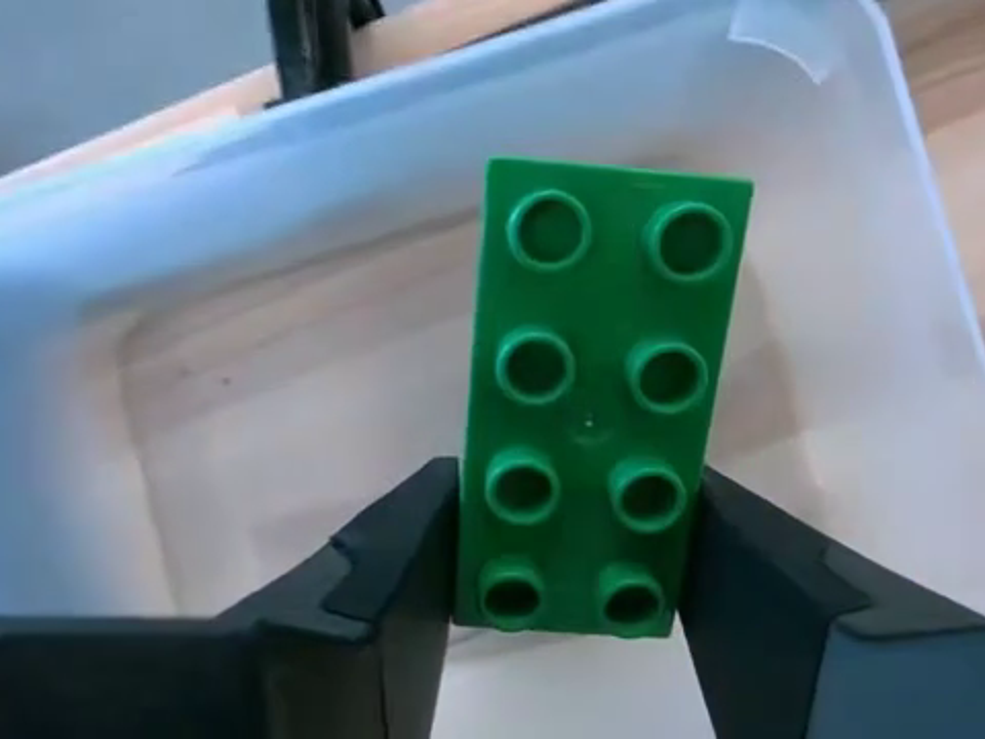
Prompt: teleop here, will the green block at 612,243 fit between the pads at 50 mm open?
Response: yes

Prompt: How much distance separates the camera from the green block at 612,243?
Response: 80 mm

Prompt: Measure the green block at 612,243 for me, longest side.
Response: 61 mm

